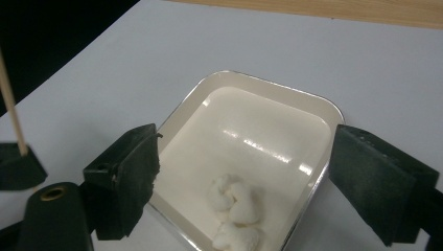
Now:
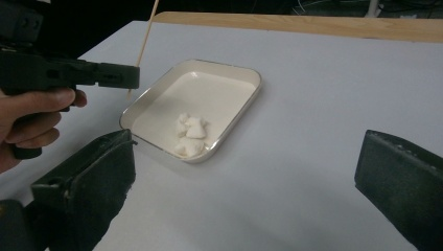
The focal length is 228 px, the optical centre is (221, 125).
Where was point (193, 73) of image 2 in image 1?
[230, 89]
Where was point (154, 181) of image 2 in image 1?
out of view
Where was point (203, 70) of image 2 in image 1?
[243, 87]
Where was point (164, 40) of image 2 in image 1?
[183, 29]
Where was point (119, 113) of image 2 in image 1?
hidden
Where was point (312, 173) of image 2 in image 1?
out of view
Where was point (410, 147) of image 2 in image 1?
on the gripper
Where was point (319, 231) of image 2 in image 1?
out of view
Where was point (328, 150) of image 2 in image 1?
out of view
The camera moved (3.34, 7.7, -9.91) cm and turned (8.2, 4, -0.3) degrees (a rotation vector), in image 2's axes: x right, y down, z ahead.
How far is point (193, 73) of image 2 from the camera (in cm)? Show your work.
Match in image 1: (230, 89)
Lens distortion: small
Without the rotation = (230, 89) rotated by (-8.2, -4, 0.3) degrees = (214, 122)
Disparity in y = 122 − 73 = 49 px
Pixels from centre = 122 − 125 = -3 px
Depth = (focal length × move down − pixels from centre × move ahead) / disparity = (228 × 7.7 − (-3) × (-9.91)) / 49 = (1755.6 − 29.73) / 49 = 1725.87 / 49 = 35.2 cm
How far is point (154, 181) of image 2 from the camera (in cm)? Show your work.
Match in image 1: out of view, so can't triangulate
Depth by eye ≈ 23.7 cm
